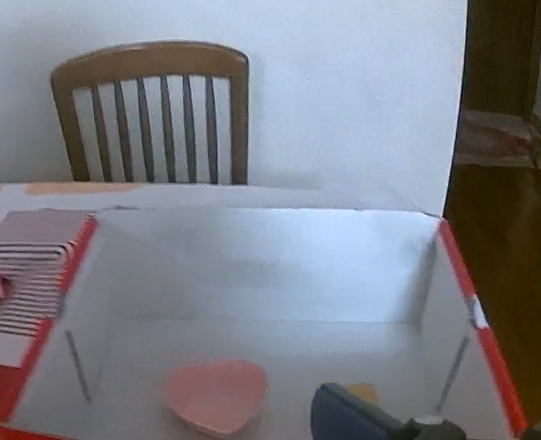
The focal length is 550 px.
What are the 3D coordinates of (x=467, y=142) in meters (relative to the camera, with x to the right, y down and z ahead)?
(0.974, -0.379, 2.531)

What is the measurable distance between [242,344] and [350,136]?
3.134 feet

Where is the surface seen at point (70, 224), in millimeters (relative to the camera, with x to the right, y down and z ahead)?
(-221, 3, 575)

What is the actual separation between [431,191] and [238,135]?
532 millimetres

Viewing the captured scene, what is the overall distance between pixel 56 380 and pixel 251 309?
183mm

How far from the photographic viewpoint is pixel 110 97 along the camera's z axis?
3.981 ft

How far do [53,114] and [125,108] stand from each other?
19.3 centimetres

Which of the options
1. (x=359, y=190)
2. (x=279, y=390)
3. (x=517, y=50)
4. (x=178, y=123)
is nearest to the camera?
(x=279, y=390)

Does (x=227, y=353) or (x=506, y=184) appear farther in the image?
(x=506, y=184)

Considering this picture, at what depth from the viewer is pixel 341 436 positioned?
0.115 meters

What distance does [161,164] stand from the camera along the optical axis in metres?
1.319

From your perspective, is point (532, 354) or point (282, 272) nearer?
point (282, 272)

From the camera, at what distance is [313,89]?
1251 millimetres

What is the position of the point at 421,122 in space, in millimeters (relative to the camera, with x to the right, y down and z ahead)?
(378, -239, 1297)

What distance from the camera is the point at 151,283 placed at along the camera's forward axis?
434 millimetres

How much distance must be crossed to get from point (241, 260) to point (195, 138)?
2.968ft

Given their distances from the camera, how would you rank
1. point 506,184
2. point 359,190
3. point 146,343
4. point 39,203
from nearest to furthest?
point 146,343, point 39,203, point 359,190, point 506,184

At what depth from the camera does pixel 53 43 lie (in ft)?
3.813

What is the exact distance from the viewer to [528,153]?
2.488 metres

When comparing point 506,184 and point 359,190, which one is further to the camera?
point 506,184

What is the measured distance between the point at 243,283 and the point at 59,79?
0.888m

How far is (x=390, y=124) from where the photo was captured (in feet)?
4.266

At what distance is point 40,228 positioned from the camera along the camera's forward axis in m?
0.565
